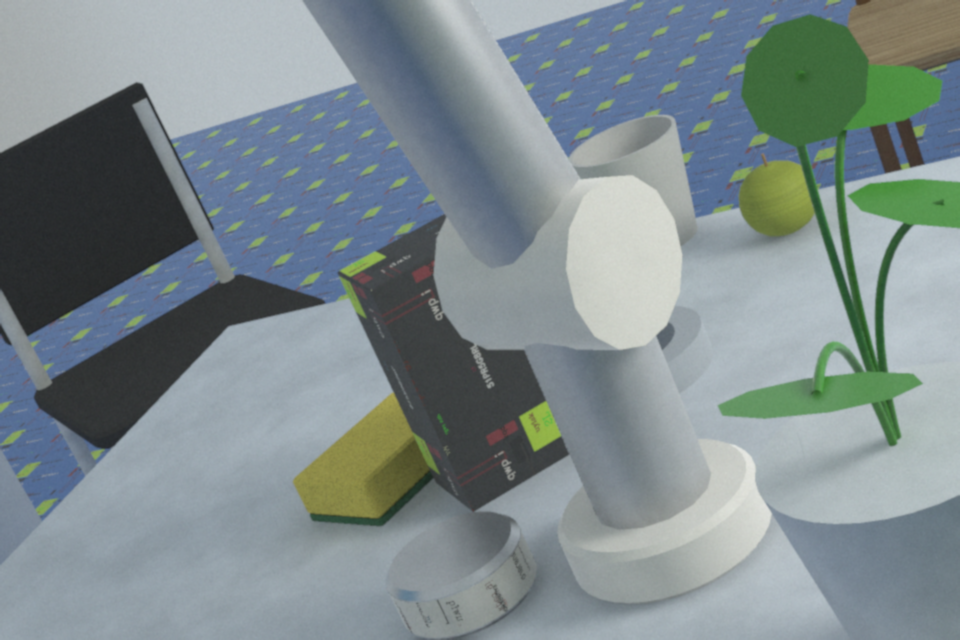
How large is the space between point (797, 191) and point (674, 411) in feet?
1.329

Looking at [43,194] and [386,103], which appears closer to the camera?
[386,103]

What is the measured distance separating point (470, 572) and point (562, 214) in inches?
8.91

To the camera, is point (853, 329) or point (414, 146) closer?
point (853, 329)

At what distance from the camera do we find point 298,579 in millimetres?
1115

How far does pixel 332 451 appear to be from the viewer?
3.900 feet

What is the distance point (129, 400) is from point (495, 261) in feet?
6.407

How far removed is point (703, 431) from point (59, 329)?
418.7 centimetres

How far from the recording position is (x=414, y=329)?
1.060 metres

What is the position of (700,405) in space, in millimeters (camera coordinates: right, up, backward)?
(143, -55, -1111)

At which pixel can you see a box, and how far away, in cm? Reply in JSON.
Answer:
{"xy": [451, 378], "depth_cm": 107.7}

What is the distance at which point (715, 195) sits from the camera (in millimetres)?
3873

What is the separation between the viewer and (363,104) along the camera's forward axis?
239.69 inches

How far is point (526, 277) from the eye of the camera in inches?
33.96

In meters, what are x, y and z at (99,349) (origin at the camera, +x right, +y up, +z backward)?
(-1.043, -0.081, -4.692)

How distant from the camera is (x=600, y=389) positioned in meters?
0.898

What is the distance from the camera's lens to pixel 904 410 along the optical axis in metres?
0.769

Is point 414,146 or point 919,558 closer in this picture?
point 919,558
